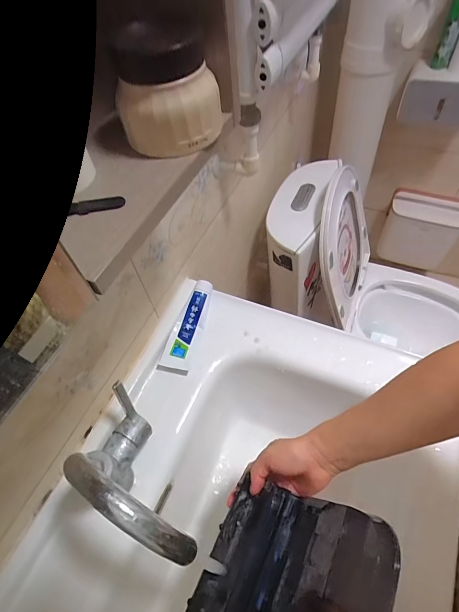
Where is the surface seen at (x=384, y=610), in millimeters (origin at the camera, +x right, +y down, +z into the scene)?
(112, 219, 252)

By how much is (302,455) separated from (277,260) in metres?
0.547

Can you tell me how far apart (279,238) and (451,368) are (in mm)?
553

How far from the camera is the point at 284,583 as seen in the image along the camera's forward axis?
1.107 feet

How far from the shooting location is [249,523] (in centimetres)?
43.4

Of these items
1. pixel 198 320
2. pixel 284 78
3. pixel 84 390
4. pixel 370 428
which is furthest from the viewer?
pixel 284 78

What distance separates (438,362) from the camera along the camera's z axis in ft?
1.099

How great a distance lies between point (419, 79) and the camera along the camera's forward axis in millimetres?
1011

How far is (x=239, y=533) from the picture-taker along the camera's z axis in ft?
1.397

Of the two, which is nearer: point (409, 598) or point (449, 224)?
point (409, 598)

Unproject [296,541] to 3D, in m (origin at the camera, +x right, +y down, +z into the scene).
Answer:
(0.068, 0.239, 0.355)

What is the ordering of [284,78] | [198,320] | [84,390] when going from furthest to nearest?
[284,78]
[198,320]
[84,390]

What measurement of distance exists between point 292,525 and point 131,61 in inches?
18.01

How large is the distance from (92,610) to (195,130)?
22.19 inches

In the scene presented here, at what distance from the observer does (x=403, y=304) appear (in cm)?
120.8

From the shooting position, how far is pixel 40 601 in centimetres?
43.0

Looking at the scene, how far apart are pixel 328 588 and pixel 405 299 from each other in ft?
3.543

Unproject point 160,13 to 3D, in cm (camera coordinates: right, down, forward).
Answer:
(-5.5, -23.1, 27.7)

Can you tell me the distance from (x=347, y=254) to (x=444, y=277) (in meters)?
0.874

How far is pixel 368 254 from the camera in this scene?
1170mm

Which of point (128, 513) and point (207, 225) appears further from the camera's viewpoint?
point (207, 225)

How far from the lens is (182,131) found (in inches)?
11.11

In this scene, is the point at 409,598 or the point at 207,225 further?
the point at 207,225
